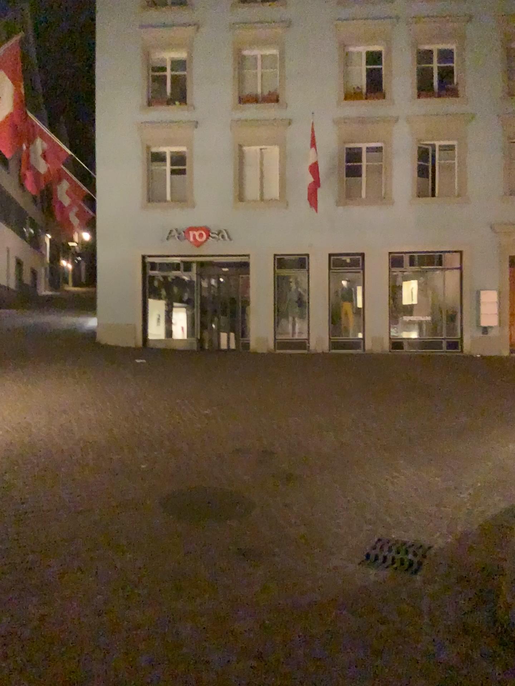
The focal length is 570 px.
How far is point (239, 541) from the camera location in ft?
11.9

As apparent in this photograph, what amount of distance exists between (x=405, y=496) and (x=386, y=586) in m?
1.48

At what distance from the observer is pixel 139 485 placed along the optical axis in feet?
15.1

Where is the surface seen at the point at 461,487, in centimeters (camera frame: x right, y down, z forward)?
(165, 123, 459)

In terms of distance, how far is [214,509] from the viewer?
4.15m

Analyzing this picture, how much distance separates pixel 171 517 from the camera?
397 cm

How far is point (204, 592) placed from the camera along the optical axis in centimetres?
298

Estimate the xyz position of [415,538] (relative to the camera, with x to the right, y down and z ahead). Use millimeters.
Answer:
(1056, 1347, 3781)

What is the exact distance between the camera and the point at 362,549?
360 centimetres

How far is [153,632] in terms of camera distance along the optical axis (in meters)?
2.61

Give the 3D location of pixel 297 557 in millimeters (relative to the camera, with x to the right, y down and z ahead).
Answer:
(249, 1339, 3441)

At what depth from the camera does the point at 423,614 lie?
112 inches

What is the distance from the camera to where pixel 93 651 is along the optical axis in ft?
8.09

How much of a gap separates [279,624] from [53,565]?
1339 mm
